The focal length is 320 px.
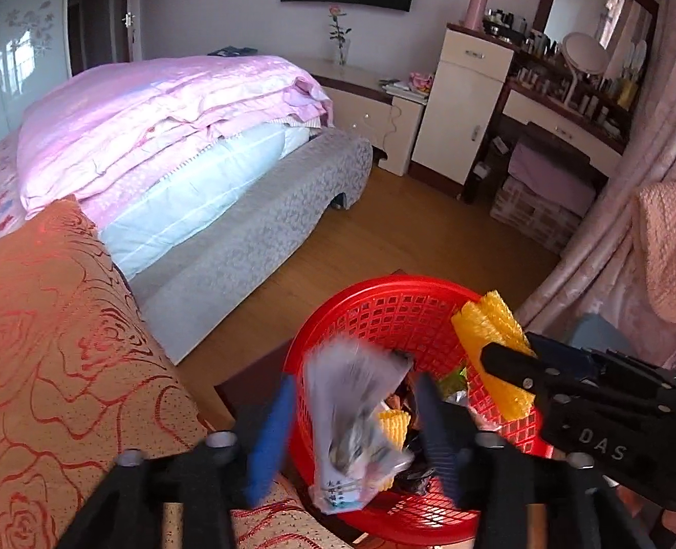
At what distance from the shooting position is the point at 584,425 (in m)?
0.07

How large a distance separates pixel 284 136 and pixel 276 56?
0.26 meters

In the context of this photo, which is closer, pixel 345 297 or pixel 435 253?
pixel 345 297

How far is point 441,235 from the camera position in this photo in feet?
3.90

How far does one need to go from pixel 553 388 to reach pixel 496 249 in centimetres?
121.6

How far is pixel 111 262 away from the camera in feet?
0.85

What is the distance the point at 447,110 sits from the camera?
115.0 cm

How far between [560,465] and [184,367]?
84.5 cm

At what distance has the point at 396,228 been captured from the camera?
3.875 ft

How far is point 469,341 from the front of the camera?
0.18m

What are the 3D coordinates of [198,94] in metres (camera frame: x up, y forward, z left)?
(0.406, 0.572, 0.312)

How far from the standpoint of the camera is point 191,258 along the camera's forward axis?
651 mm

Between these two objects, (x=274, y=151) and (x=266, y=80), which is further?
(x=274, y=151)

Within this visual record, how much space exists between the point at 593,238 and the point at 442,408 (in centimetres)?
75.5

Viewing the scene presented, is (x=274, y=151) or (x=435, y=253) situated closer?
(x=274, y=151)

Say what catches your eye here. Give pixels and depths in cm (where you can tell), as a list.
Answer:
- wood floor (405, 224): 120.3 cm
- blurred white-grey wrapper (354, 413)
- red basket (354, 321): 25.5 cm

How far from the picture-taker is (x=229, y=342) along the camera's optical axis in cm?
80.2

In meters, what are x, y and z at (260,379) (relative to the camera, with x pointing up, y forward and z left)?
(-0.124, 0.357, 0.095)
